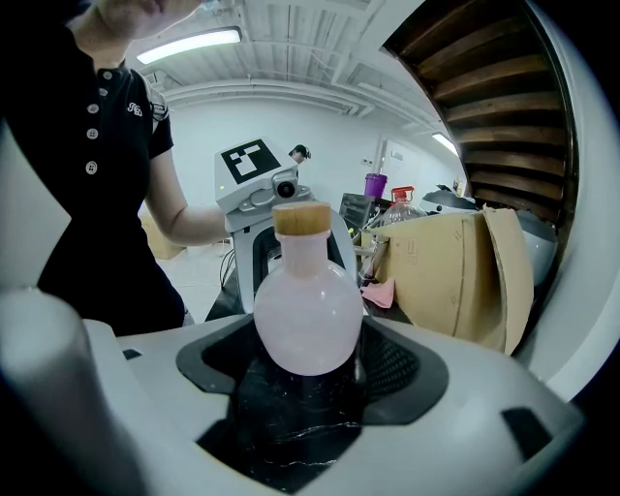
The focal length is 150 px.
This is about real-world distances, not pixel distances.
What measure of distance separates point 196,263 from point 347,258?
2464 millimetres

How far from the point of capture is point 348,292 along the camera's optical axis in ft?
0.234

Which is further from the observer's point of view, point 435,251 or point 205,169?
point 205,169

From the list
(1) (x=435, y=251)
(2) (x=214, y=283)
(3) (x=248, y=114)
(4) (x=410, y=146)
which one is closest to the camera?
(1) (x=435, y=251)

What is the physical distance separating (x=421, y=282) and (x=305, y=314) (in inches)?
14.63

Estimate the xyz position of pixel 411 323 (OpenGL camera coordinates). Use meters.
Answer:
(0.278, -0.214, -0.331)

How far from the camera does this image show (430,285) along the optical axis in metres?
0.276

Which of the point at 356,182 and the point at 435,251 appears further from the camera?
the point at 356,182

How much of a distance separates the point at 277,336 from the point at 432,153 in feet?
14.014

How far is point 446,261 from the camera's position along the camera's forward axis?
0.760 feet

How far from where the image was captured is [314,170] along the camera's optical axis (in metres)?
2.397

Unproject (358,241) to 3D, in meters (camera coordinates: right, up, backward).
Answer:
(0.256, 0.022, -0.755)

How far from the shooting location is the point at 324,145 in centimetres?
225.6

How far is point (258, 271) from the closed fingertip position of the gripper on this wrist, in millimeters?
56

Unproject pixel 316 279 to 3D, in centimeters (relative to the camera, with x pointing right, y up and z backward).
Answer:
(0.3, -1.6, -6.9)

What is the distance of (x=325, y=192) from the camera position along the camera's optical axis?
2.551 meters

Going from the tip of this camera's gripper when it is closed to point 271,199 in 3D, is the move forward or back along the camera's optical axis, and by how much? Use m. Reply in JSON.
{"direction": "forward", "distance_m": 0.040}

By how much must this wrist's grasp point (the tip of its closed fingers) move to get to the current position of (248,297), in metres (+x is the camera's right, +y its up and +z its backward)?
(-0.047, 0.007, -0.013)

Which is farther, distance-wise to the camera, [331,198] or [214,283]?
[331,198]

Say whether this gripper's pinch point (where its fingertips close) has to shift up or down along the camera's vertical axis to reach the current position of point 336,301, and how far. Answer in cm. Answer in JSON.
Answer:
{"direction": "up", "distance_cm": 2.7}

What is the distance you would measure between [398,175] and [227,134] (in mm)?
3338

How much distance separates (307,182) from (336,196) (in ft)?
1.922

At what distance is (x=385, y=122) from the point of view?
2.152 m

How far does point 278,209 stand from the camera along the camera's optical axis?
6.3cm

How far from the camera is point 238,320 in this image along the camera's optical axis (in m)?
0.070

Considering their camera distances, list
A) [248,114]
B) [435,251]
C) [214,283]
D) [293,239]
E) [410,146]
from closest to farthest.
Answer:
[293,239]
[435,251]
[214,283]
[248,114]
[410,146]

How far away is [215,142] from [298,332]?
312.0 centimetres
